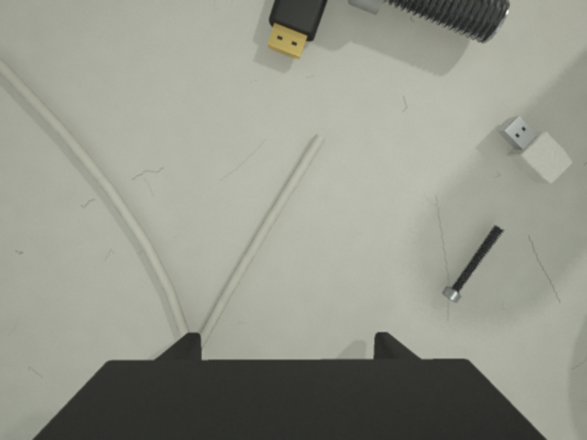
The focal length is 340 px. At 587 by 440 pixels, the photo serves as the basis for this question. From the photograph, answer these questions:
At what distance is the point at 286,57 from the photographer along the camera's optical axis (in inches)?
5.74

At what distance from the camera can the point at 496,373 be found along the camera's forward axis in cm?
16.9

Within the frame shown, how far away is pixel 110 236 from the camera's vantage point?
6.17 inches

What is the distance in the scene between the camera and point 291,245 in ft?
0.519

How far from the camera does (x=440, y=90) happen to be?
5.84 inches

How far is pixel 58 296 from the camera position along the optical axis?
0.527 ft

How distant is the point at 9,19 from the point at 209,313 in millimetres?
151

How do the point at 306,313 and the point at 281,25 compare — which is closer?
the point at 281,25

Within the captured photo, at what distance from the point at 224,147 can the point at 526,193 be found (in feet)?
0.451

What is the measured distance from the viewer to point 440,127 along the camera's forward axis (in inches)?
5.94

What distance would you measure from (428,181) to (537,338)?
3.75 inches

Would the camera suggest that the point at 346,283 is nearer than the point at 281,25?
No

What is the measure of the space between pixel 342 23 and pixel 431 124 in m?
0.057

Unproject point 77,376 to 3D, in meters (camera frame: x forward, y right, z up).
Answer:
(0.167, -0.105, -0.076)

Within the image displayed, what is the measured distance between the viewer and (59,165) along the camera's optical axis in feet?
0.497

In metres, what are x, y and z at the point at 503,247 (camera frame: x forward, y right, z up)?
(0.159, 0.098, -0.013)
